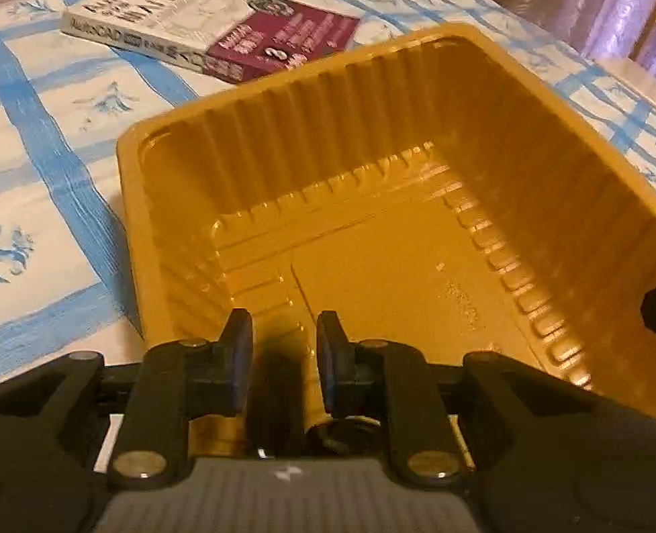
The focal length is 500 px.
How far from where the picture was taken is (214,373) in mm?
99

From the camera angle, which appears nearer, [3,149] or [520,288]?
[520,288]

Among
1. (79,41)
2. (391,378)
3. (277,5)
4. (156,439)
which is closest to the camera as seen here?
(156,439)

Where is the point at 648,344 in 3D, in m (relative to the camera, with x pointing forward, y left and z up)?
(0.184, -0.139, -0.038)

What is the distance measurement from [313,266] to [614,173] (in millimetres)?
155

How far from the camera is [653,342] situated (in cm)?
18.1

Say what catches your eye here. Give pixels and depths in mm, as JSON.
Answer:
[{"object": "golden plastic tray", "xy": [368, 123], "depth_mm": 274}, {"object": "book", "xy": [194, 22], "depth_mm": 406}]

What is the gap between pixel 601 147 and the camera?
0.667 ft

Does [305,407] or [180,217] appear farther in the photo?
[180,217]

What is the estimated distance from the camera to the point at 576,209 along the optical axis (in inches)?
8.64

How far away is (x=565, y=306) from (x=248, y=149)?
7.19 inches

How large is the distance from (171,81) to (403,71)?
0.204 m

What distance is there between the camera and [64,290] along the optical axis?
0.731ft

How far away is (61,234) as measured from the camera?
24.4cm

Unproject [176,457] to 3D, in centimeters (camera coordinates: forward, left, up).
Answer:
(6.4, 2.0, -2.7)

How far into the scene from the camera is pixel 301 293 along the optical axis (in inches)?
9.86

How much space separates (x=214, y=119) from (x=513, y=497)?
0.229 metres

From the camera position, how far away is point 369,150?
285 mm
